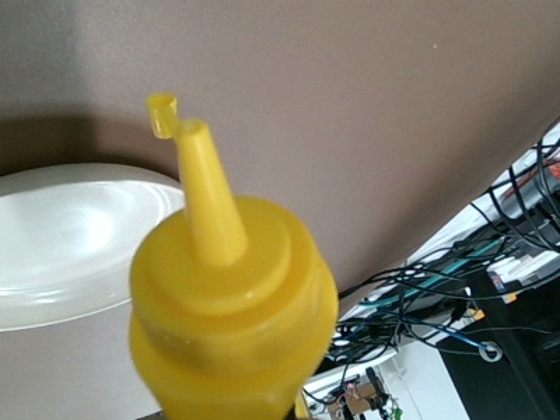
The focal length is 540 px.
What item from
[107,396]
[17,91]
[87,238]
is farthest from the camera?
[107,396]

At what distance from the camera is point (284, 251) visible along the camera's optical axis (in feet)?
0.367

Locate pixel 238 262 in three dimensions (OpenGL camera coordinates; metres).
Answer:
(-0.008, -0.011, -0.110)

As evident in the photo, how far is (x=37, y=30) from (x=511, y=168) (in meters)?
0.530

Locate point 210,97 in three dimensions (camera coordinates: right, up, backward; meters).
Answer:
(-0.038, 0.063, -0.301)

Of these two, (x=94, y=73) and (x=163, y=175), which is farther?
(x=163, y=175)

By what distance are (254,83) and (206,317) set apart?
22.0 centimetres

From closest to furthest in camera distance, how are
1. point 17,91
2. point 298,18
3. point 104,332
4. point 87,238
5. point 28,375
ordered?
point 17,91 → point 298,18 → point 87,238 → point 104,332 → point 28,375

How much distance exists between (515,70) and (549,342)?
0.599 metres

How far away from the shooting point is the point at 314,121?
36.3cm

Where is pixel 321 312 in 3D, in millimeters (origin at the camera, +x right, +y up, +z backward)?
(9, -22, -116)

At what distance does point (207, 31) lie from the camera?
25.8cm

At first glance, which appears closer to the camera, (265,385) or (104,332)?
(265,385)

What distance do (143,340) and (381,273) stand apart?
711 millimetres

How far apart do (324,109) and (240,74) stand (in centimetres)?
8.0

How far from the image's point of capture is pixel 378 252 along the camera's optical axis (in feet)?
2.322

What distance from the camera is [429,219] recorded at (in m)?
0.660

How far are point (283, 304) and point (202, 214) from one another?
0.94 inches

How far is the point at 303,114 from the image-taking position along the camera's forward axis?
0.351m

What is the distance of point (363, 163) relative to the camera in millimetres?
448

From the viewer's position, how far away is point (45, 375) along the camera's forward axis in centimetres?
63.1

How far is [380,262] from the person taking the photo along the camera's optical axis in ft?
2.485

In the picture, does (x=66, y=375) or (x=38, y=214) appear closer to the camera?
(x=38, y=214)
